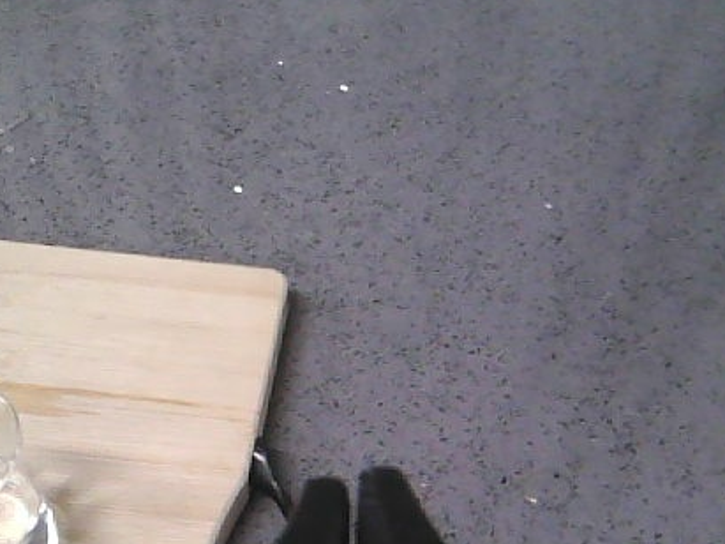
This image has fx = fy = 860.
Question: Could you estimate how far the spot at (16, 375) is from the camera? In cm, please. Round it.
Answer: 32

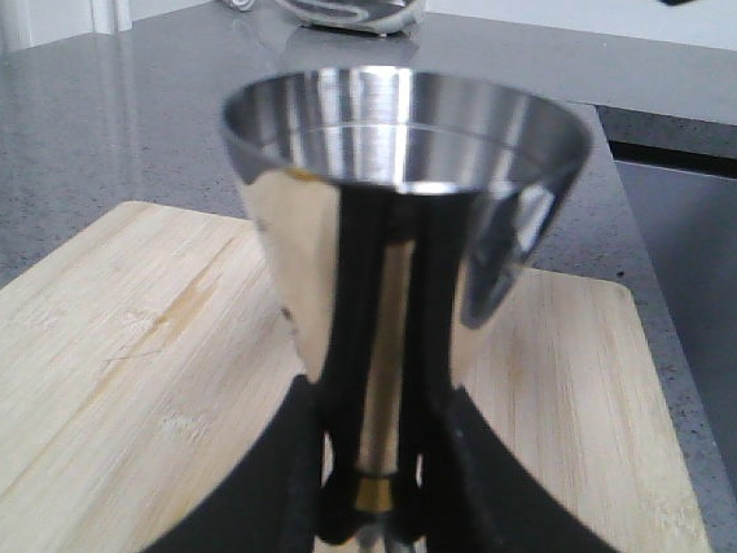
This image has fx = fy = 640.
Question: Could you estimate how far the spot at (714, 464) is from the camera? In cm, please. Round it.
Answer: 25

